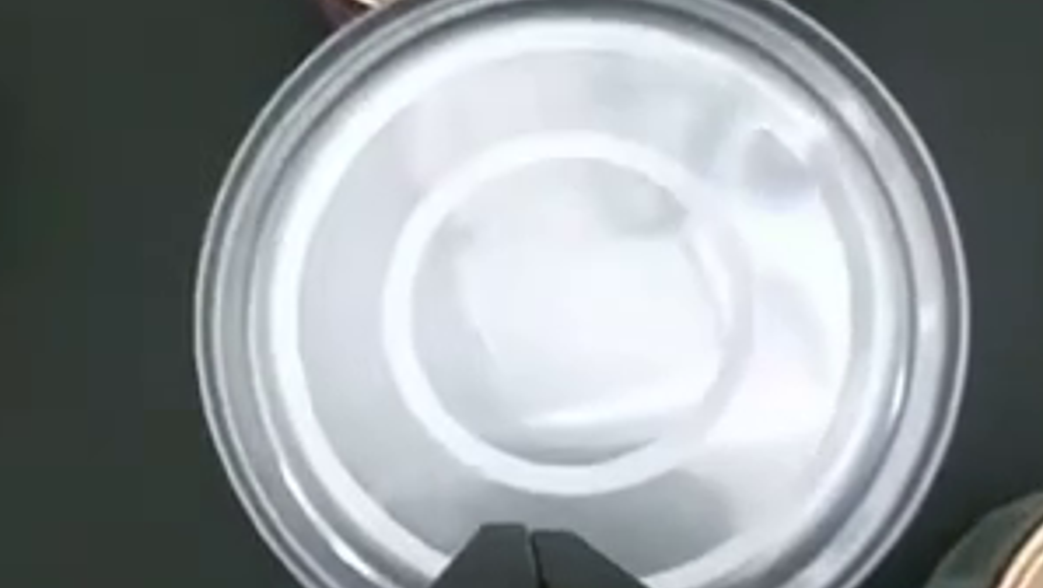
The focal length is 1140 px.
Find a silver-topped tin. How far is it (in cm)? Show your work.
Pixel: (582, 281)
Edges: (200, 280), (965, 315)
Apparent span = sqrt((965 - 200)^2 + (315 - 280)^2) = 766 px
True span ≈ 8.9 cm
Distance = focal length * true span / apparent span = 1140 * 8.9 / 766 = 13.2 cm
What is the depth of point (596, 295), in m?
0.129
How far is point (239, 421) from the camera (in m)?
0.132
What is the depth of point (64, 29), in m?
0.213
